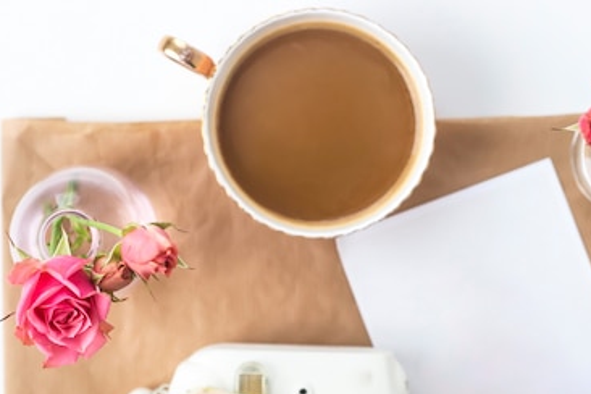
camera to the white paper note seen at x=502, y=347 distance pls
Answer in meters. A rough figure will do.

0.61 m.

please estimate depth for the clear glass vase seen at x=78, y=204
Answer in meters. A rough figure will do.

0.60 m.

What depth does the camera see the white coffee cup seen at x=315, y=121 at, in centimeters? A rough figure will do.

57 cm.

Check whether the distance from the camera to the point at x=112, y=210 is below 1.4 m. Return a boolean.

True

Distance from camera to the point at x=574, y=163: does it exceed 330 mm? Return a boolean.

True

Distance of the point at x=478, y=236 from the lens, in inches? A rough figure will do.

24 in.

